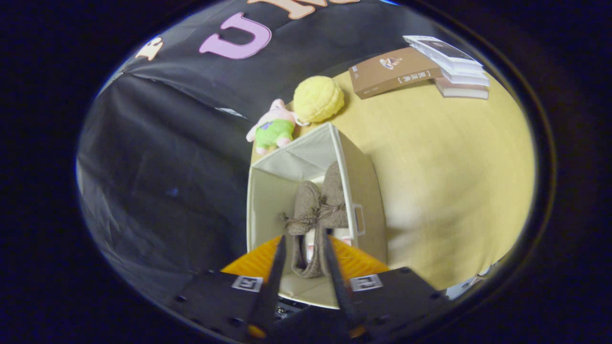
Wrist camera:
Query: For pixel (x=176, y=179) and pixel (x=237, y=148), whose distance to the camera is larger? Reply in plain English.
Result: Farther: pixel (x=237, y=148)
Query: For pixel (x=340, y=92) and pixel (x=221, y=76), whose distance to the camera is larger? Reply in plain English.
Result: Farther: pixel (x=221, y=76)
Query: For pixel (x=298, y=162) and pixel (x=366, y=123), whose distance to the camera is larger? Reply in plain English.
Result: Farther: pixel (x=366, y=123)
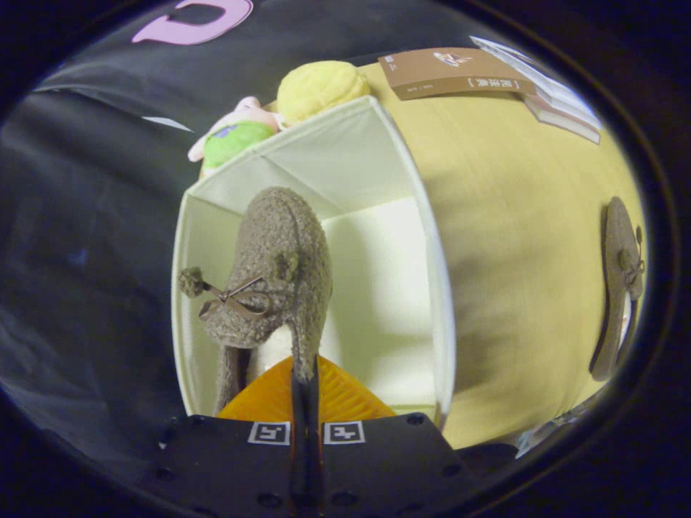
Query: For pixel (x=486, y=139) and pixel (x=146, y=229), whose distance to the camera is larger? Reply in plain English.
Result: Farther: pixel (x=146, y=229)
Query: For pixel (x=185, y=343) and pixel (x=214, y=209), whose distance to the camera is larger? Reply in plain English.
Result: Farther: pixel (x=214, y=209)
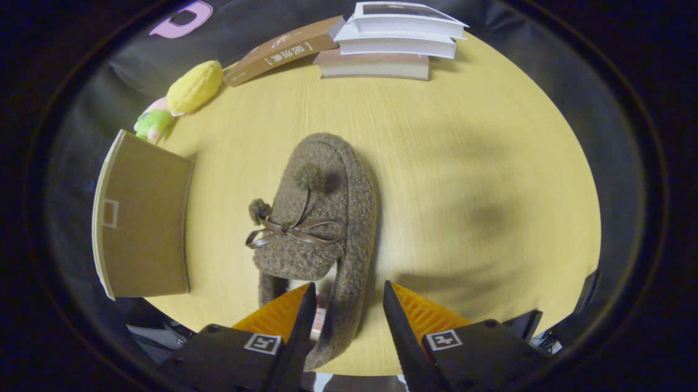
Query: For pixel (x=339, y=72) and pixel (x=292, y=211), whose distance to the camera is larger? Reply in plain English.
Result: Farther: pixel (x=339, y=72)
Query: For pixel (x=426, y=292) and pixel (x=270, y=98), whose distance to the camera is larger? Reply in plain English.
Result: Farther: pixel (x=270, y=98)
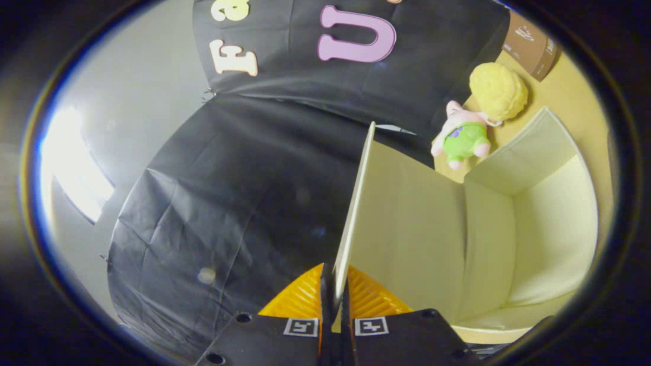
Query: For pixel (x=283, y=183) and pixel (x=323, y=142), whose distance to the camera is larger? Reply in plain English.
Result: Farther: pixel (x=323, y=142)
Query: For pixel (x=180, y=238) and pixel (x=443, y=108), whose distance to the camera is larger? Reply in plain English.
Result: Farther: pixel (x=443, y=108)
